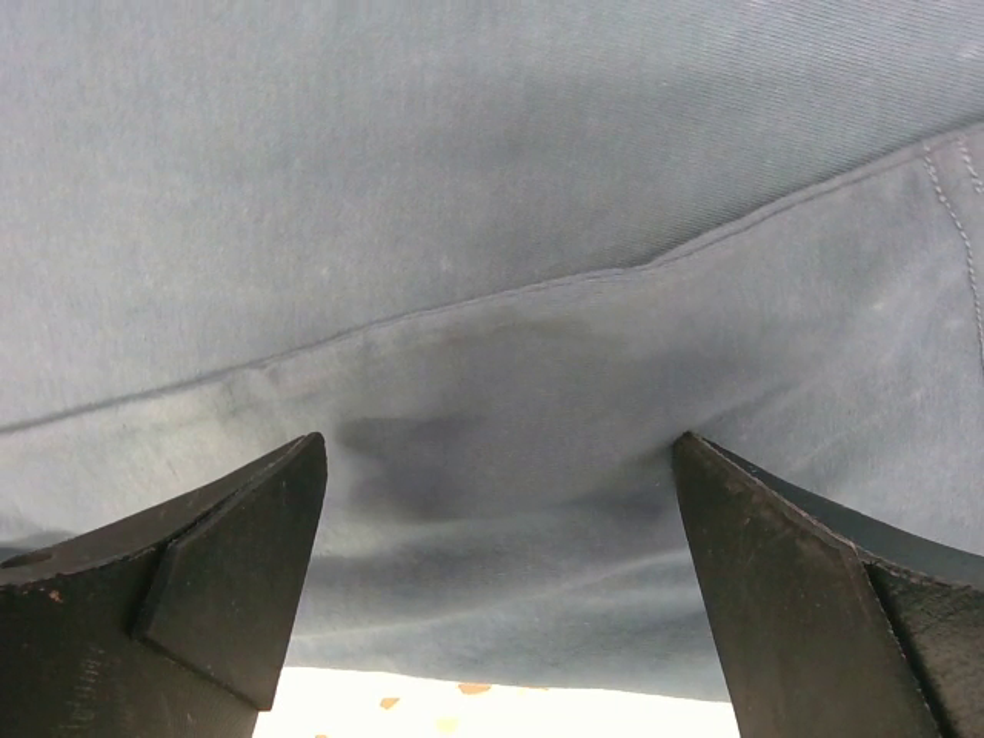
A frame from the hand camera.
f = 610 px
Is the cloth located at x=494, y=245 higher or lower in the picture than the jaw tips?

Higher.

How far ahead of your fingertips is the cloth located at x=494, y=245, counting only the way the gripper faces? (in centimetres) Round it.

Roughly 3 centimetres.

